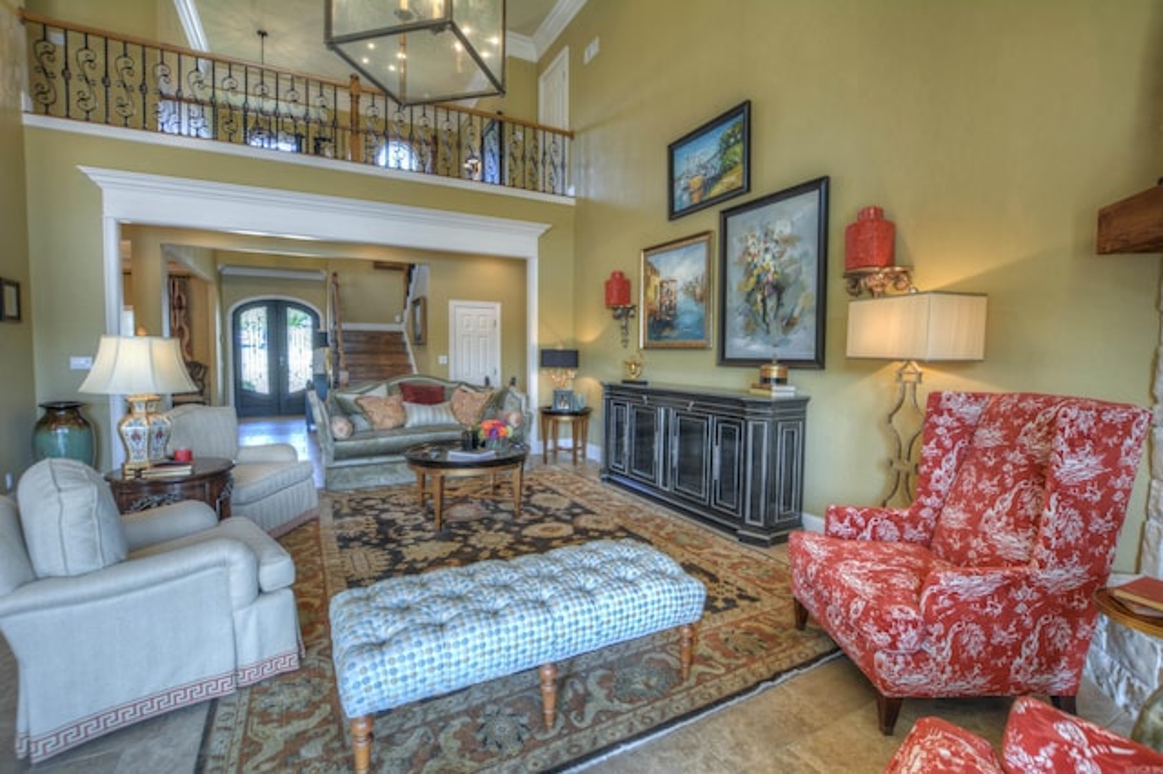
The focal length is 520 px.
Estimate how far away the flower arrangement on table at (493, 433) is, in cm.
412.5
